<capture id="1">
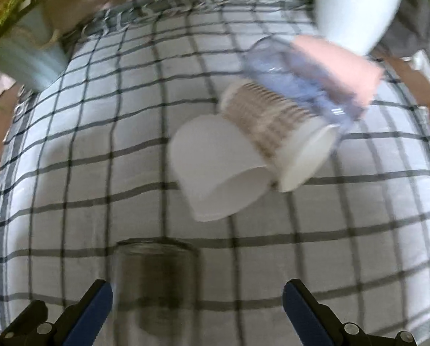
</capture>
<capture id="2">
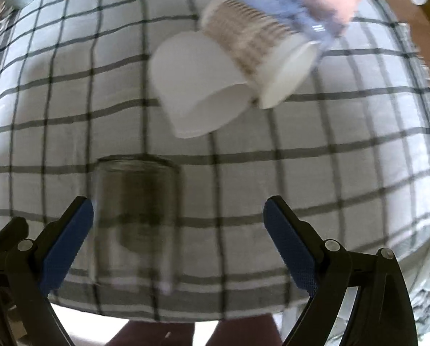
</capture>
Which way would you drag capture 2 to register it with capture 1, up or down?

Down.

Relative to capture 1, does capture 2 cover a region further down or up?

Down.

